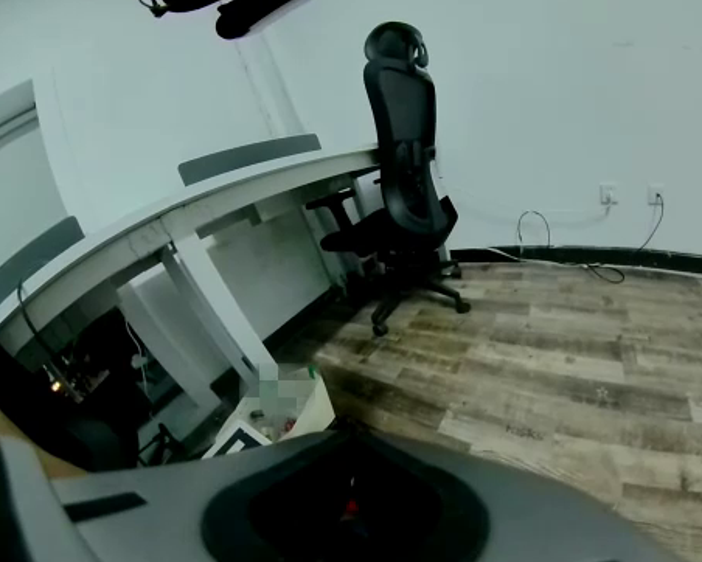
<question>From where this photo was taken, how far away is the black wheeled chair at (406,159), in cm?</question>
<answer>87.0 cm.</answer>
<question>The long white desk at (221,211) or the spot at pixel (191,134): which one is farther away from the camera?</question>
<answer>The spot at pixel (191,134).</answer>
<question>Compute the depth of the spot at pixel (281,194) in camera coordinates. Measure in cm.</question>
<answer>97.3 cm.</answer>
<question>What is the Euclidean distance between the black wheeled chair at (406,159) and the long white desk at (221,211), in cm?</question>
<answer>70.9 cm.</answer>
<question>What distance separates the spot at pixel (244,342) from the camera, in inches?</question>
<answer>19.7 in.</answer>
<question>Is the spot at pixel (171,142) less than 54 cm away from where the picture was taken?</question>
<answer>No.</answer>
